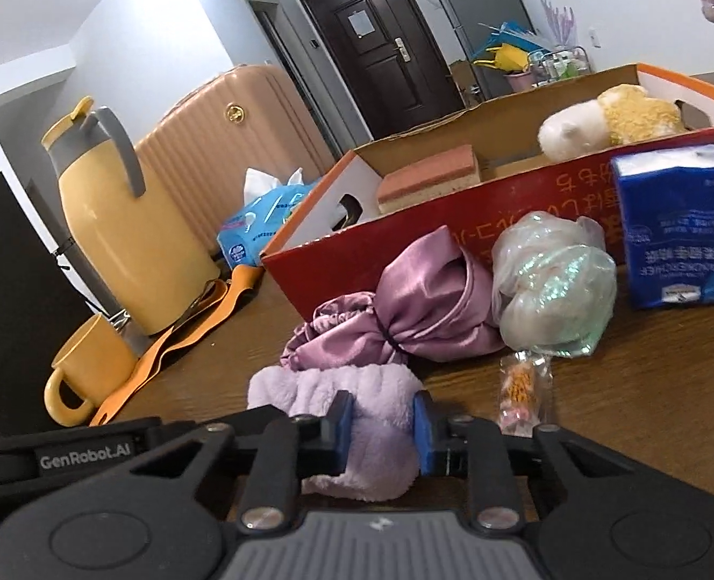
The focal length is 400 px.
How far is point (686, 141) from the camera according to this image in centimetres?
13.4

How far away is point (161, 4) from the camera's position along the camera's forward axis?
82.78 inches

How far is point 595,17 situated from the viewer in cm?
114.7

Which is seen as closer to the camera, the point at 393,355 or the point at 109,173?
the point at 393,355

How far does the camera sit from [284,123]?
501 millimetres

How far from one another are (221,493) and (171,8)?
10.545 ft

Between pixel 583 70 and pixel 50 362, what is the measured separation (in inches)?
84.77

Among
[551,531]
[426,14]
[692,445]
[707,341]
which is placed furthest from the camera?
[426,14]

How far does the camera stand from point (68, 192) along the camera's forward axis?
394 millimetres

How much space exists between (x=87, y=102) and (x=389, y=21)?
4454mm

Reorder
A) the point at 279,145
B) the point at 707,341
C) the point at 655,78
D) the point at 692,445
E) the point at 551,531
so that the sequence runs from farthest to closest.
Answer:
the point at 279,145 > the point at 655,78 > the point at 707,341 > the point at 692,445 > the point at 551,531

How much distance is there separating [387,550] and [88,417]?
47.3 centimetres

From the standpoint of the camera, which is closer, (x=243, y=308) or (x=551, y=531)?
(x=551, y=531)

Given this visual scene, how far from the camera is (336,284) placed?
0.817 feet

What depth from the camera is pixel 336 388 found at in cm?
14.7

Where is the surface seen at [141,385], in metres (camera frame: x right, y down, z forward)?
(-0.231, 0.098, 0.372)

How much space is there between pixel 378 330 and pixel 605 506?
0.15 m

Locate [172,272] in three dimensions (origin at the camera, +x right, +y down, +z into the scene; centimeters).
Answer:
(-22.9, -2.3, 45.9)

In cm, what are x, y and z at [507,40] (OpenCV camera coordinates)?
(91.3, -159.0, 202.5)

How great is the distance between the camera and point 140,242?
0.43m

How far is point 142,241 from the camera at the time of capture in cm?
43.2

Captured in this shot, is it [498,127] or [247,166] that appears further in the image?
[247,166]

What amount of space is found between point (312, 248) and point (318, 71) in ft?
13.79
